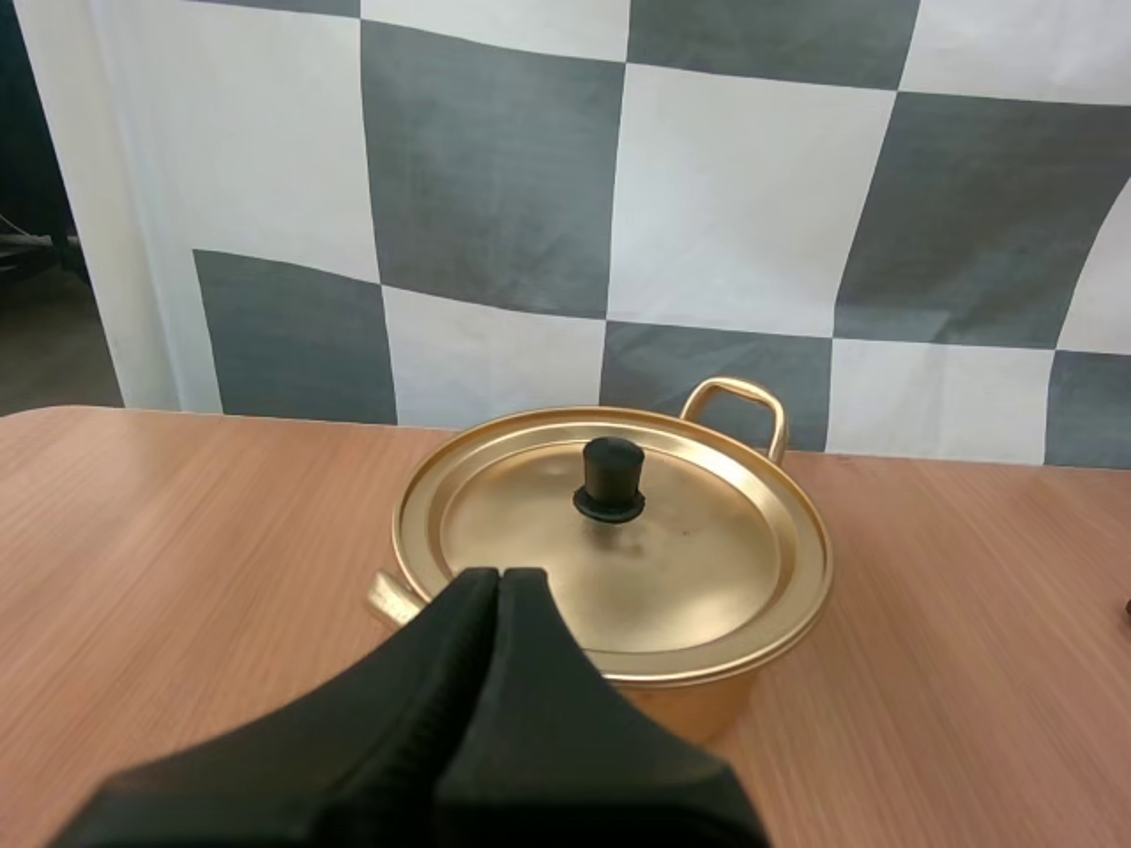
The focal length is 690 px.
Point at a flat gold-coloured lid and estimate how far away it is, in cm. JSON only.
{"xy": [707, 557], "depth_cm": 25.3}
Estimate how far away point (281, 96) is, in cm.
41.8
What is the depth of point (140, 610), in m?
0.303
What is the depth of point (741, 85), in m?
0.399
